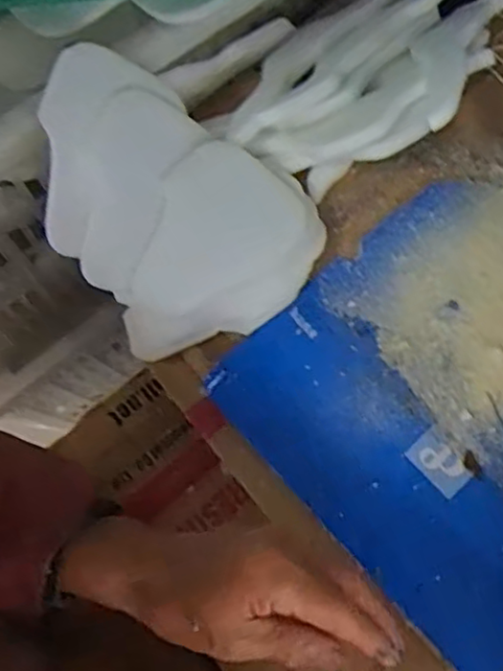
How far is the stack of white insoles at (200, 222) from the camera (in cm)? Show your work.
Edge pixels: (40, 103), (298, 293)
True size ~ 24.2 cm
Apparent size = sqrt((298 - 40)**2 + (293 - 103)**2) = 320 px
Focal length ~ 670 px
Distance from the camera = focal length * true size / apparent size = 670 * 24.2 / 320 = 50.7 cm
